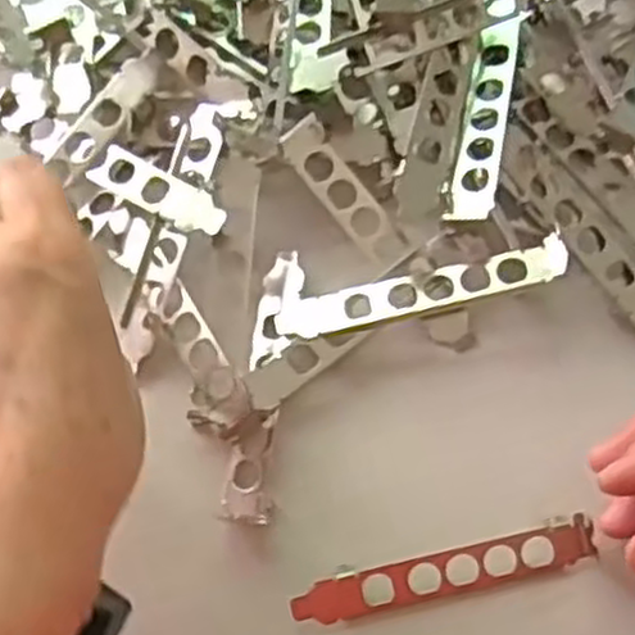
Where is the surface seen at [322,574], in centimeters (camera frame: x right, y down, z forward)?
(0.2, 10.3, 37.2)

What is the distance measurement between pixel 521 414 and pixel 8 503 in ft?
0.742

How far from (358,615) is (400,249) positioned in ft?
0.511

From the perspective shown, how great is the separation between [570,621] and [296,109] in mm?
246

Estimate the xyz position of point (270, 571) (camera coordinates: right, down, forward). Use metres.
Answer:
(-0.019, 0.103, 0.374)

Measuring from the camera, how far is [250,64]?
43.7 cm

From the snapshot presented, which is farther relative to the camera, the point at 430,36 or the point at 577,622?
the point at 430,36

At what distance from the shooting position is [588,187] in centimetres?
42.2

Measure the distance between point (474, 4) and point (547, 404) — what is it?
0.176 meters

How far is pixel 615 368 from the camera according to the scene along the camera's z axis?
1.317ft

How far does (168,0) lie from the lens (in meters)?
0.441

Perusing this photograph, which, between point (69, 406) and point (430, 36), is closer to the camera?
point (69, 406)

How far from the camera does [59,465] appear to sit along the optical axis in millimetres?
251

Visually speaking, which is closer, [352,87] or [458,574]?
[458,574]

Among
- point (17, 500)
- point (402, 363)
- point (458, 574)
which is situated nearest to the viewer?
point (17, 500)

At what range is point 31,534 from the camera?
0.797 feet

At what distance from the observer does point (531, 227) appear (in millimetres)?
415

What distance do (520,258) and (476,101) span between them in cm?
7.4

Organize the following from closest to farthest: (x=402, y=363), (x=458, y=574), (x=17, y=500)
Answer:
(x=17, y=500)
(x=458, y=574)
(x=402, y=363)

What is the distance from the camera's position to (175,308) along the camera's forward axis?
0.405 m

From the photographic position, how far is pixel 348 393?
15.73 inches

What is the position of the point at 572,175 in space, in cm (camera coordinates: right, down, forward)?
(11.1, -6.0, 42.4)

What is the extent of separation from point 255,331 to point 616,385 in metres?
0.153
